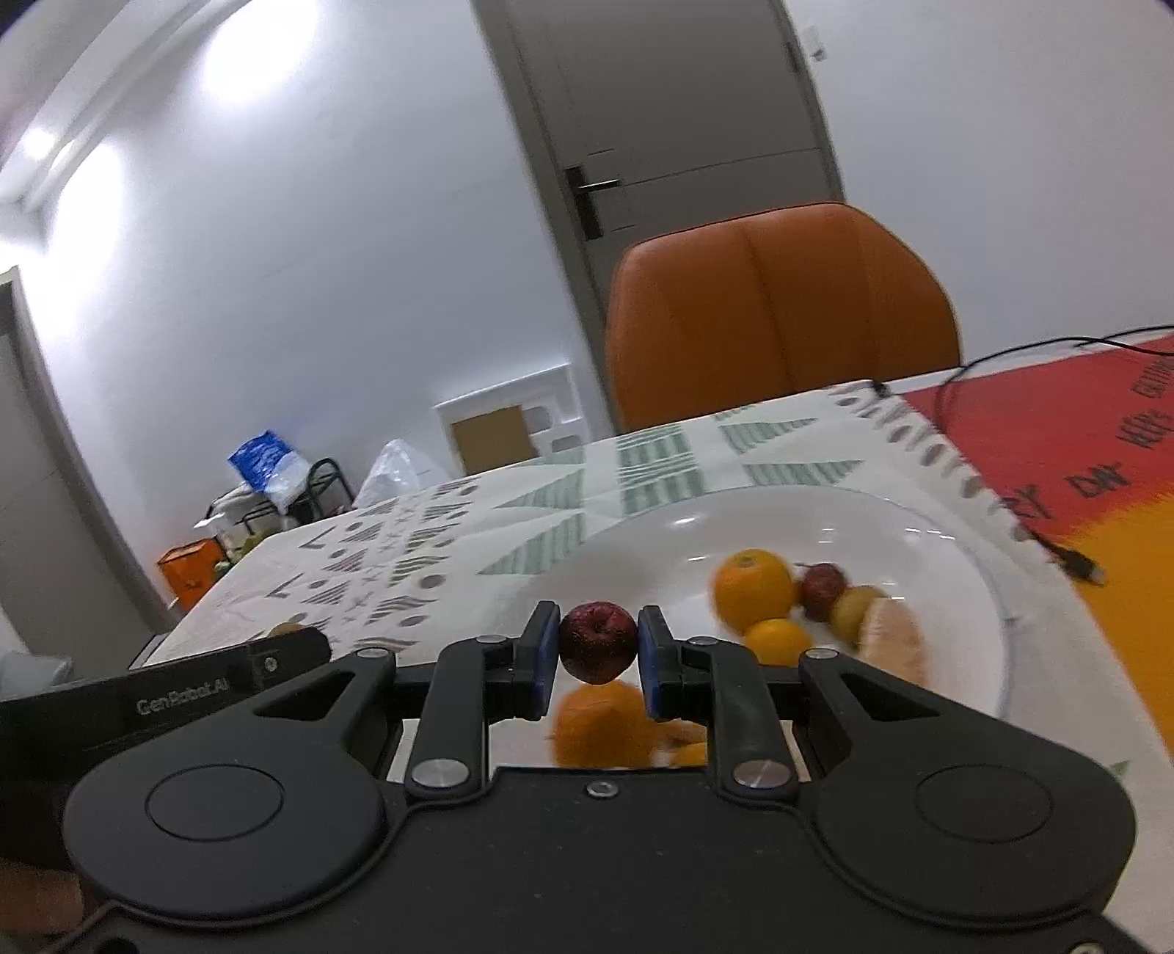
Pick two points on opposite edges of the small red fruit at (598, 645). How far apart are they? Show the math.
Actual size ≈ 2.0 cm
Opposite edges: (598, 601), (598, 685)
Size in the image = 685 - 601 = 84 px
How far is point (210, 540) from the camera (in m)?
1.94
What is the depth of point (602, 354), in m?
1.67
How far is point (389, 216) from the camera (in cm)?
148.8
